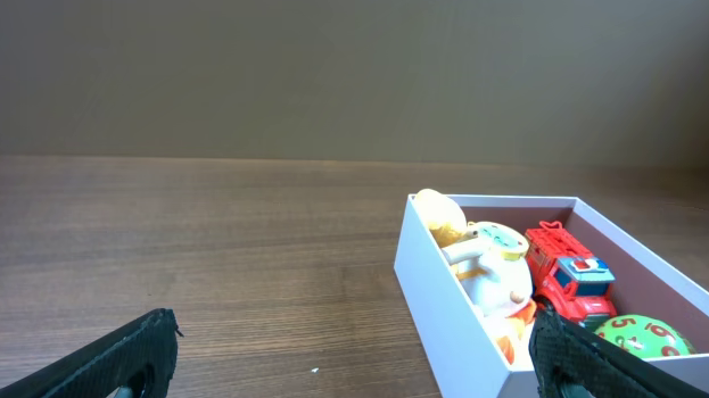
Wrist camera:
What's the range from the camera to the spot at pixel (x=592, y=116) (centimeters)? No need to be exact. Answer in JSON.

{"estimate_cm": 68}

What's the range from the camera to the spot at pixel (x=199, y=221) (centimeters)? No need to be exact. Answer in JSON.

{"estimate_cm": 44}

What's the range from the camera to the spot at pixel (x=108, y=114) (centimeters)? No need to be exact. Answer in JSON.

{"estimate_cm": 53}

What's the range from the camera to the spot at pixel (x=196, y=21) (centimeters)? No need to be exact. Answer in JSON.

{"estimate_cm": 49}

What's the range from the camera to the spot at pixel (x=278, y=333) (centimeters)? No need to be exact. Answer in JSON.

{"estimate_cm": 30}

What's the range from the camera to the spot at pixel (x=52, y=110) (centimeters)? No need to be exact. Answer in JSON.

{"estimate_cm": 51}

